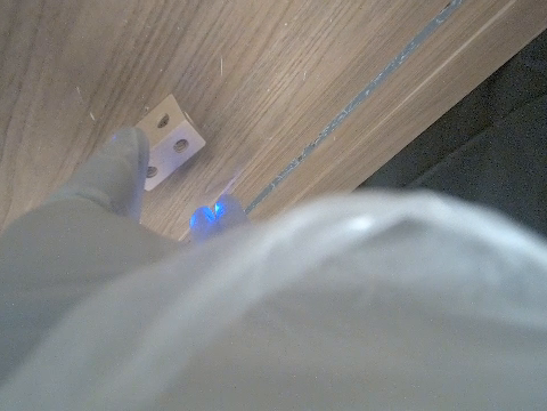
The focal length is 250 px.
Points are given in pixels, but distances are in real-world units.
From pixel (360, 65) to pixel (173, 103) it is 20 cm.
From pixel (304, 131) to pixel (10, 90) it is 26 cm.
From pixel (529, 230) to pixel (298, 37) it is 47 cm.
